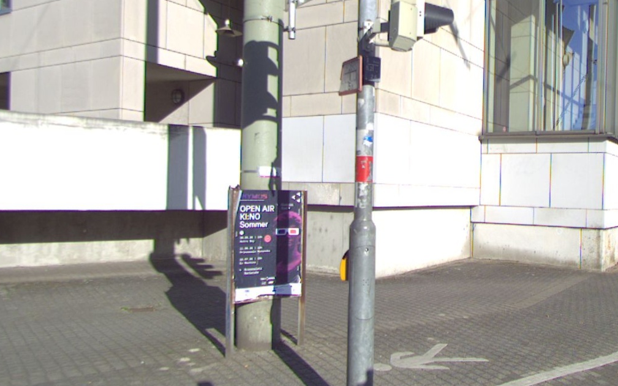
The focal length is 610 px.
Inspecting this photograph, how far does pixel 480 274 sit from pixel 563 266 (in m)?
2.21

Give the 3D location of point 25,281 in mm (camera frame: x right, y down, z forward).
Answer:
(-3522, 1082, 8283)

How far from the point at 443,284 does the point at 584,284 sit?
2.14 meters

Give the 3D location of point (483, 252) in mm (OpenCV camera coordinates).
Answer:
(3401, 1118, 11486)

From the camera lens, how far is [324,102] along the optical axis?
30.0 ft

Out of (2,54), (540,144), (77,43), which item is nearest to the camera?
(540,144)

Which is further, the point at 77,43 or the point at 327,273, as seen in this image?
the point at 77,43

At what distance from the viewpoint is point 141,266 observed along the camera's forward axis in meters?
9.77

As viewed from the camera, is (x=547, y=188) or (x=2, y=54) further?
(x=2, y=54)

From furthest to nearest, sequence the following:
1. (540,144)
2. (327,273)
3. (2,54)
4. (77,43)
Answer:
1. (2,54)
2. (77,43)
3. (540,144)
4. (327,273)

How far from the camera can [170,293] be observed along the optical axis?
773cm

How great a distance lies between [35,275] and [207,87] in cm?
670

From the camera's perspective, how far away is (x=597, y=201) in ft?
33.4

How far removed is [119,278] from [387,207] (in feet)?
12.7

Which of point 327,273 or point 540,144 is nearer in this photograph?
point 327,273

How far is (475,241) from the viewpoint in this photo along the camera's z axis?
11603 millimetres

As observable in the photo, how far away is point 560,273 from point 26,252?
817cm

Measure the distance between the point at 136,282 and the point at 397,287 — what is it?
343 cm

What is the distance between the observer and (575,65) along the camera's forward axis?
16979mm

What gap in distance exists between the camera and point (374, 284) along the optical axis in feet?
26.4

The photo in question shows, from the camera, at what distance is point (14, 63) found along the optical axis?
570 inches

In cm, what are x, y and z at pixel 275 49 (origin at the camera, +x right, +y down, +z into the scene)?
(-26, -112, 502)

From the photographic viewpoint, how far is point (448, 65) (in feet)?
33.7
